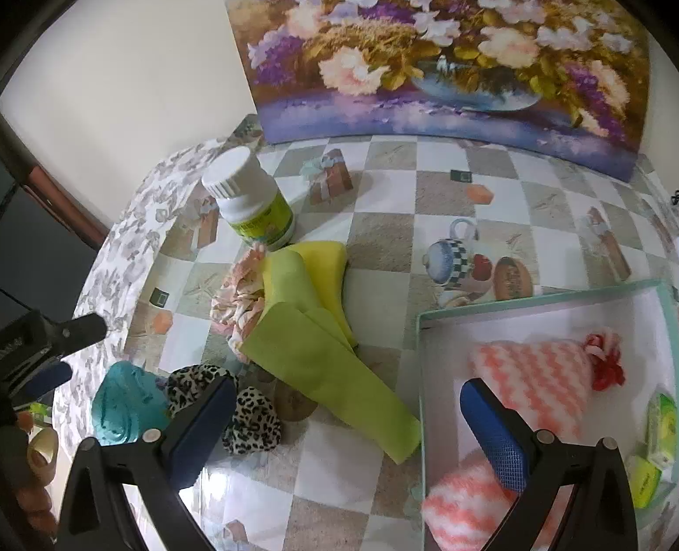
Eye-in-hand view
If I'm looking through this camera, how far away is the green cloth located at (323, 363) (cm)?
17.7 centimeters
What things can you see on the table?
There is a white bottle with a green label, a green cloth, a yellow item under it, several bunched-up fabric pieces, a flower painting, and an open box holding pink-and-white striped fabric and small green-and-yellow packets.
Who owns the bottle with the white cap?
The photo doesn't show who owns the bottle, so I can't tell.
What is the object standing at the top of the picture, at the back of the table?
It is a colourful painting of flowers.
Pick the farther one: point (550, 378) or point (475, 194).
Point (475, 194)
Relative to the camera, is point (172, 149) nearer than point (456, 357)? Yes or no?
No
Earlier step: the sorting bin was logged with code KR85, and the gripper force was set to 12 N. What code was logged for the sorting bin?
The sorting bin was logged with code KR85.
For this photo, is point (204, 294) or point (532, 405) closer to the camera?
Point (532, 405)
